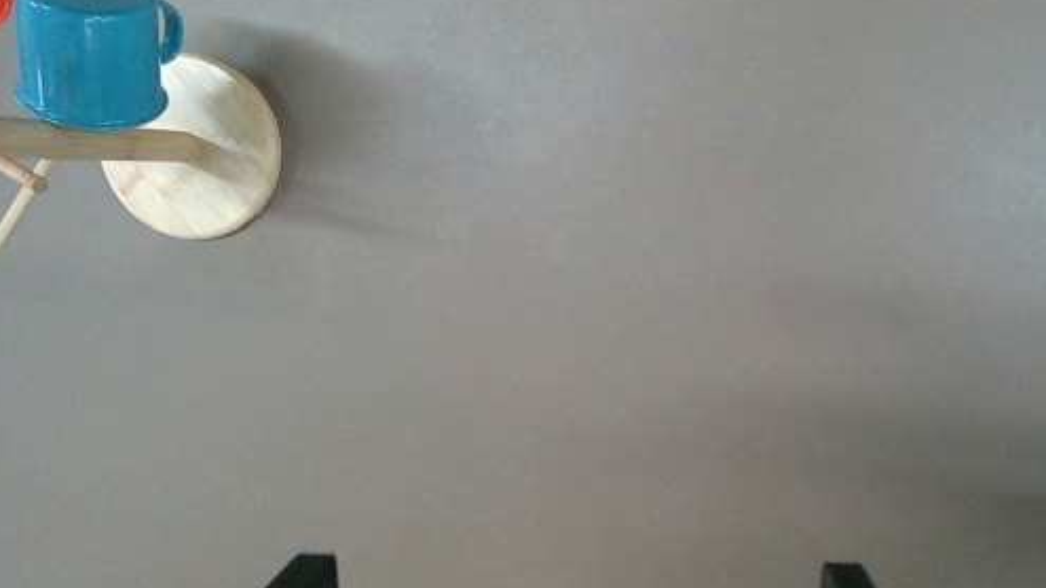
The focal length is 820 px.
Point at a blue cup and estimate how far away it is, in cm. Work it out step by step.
Pixel: (87, 20)
Endpoints: (20, 44), (180, 44)
Apparent size = 180 - 20 = 160 px
Real size ~ 8.6 cm
Distance = focal length * real size / apparent size = 820 * 8.6 / 160 = 44.1 cm
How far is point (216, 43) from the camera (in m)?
0.580
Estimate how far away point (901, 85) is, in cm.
56.5
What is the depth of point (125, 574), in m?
0.645
